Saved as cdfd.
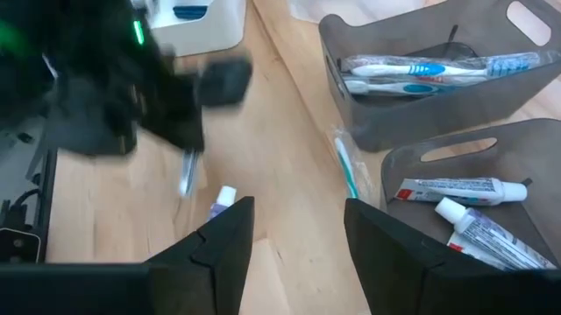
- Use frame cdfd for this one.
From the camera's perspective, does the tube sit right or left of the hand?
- right
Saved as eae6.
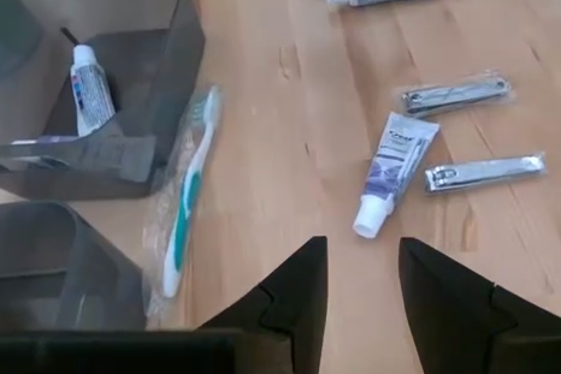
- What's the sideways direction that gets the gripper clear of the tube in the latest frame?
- left
